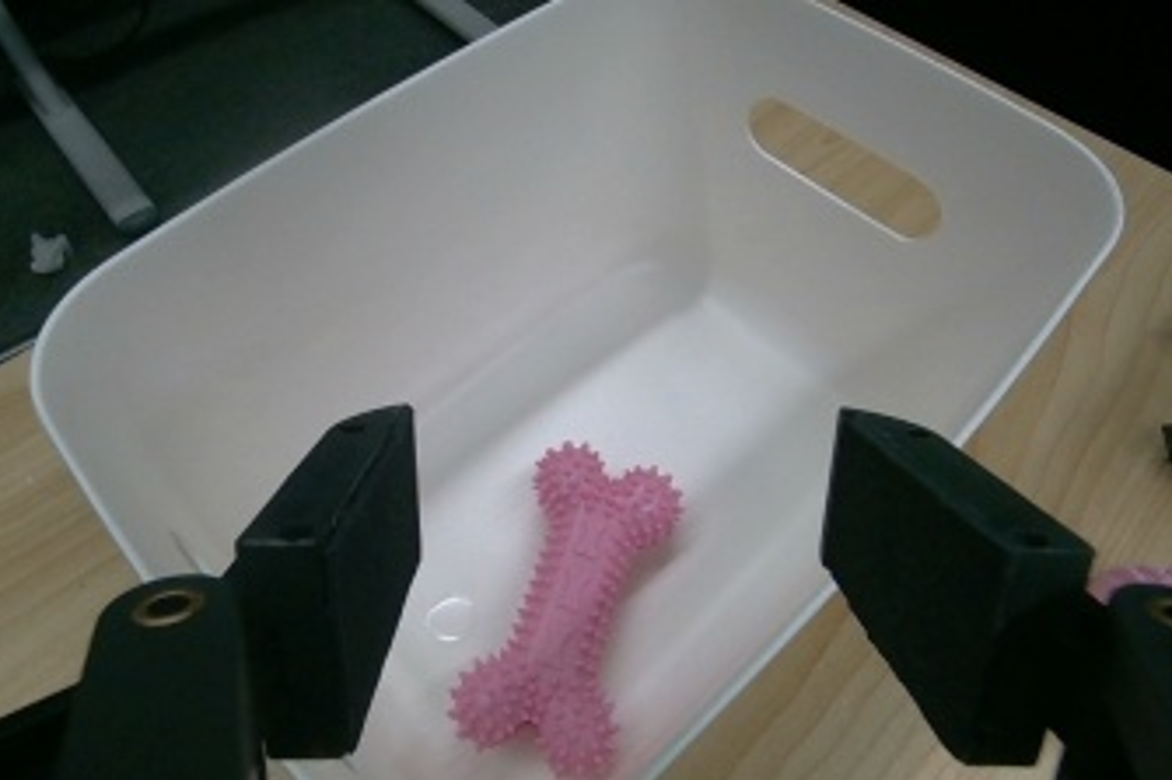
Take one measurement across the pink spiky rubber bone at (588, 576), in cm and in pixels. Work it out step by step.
Real size ≈ 9.6 cm
Opposite edges: (533, 725), (627, 473)
Size in pixels = √((627 − 533)² + (725 − 473)²) = 269 px
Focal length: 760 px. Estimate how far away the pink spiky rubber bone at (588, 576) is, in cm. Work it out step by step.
Depth = focal length × real size / size in pixels = 760 × 9.6 / 269 = 27.1 cm
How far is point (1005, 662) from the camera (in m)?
0.071
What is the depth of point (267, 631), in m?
0.073
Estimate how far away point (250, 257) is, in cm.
22.6
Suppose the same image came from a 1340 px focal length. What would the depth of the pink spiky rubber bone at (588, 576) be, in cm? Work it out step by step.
Depth = focal length × real size / size in pixels = 1340 × 9.6 / 269 = 47.8 cm
